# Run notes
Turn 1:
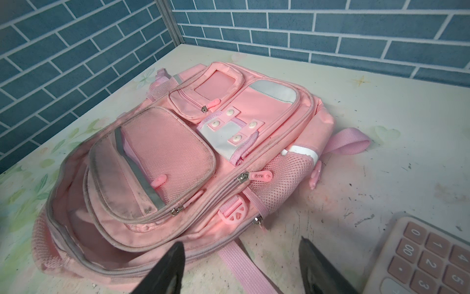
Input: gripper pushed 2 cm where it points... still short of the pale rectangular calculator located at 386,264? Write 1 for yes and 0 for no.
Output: 1
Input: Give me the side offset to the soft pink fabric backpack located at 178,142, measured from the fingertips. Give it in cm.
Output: 9.1 left
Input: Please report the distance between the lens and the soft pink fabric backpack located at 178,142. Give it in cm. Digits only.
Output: 25.6
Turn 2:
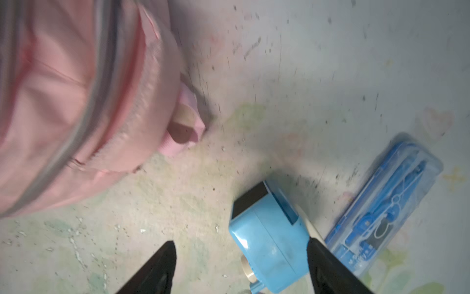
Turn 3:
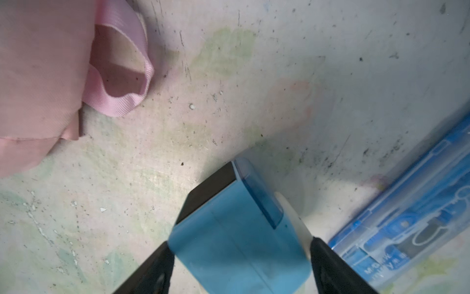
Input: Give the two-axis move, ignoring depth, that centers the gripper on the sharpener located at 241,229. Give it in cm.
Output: 0.2 right, 1.9 up
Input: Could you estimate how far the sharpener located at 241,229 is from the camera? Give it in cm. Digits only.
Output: 8.3
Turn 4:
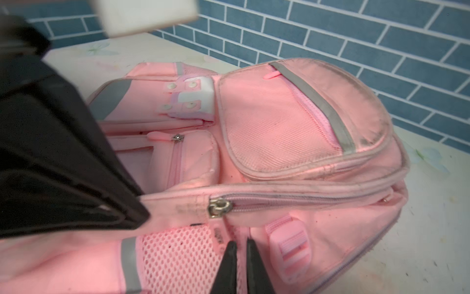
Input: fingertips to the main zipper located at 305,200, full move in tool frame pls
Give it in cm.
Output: 4.4 right, 1.4 up, 2.1 forward
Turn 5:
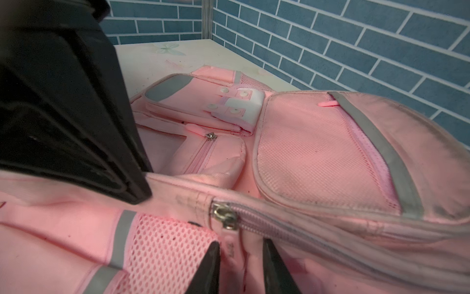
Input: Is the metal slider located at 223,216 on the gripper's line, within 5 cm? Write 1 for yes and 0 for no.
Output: 1
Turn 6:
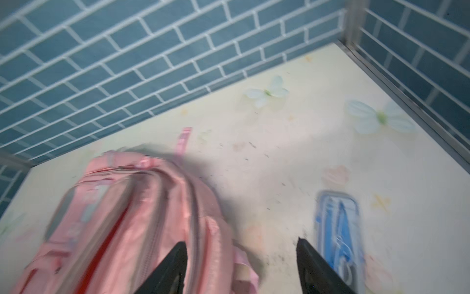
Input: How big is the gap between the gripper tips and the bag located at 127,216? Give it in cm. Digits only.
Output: 20.9
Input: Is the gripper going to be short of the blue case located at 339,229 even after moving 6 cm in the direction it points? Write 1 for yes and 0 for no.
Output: 1
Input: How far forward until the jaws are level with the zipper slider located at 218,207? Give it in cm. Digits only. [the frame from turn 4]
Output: 1.2
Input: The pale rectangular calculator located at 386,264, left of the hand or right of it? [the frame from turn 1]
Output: right
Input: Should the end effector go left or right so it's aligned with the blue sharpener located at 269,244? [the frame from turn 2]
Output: right
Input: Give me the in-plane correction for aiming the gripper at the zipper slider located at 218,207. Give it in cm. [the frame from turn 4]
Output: 1.1 left, 1.7 up
